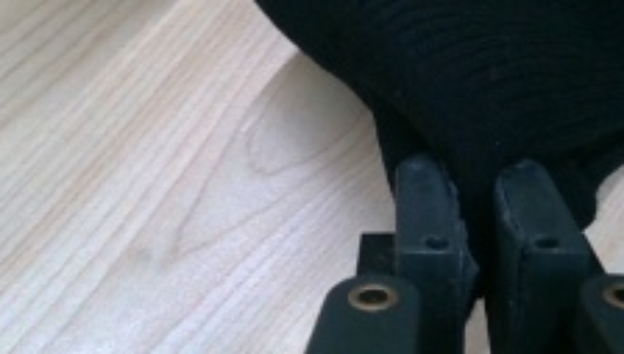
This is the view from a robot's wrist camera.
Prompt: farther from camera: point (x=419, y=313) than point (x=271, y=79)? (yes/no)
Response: No.

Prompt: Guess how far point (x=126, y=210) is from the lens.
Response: 16.2 centimeters.

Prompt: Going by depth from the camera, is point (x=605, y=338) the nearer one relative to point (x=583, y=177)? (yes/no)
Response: Yes.

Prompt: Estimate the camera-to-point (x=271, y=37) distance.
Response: 17.4 centimeters.

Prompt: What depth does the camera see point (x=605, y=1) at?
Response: 15.4 centimeters.

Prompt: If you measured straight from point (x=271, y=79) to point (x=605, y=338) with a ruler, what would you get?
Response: 12.6 centimeters.

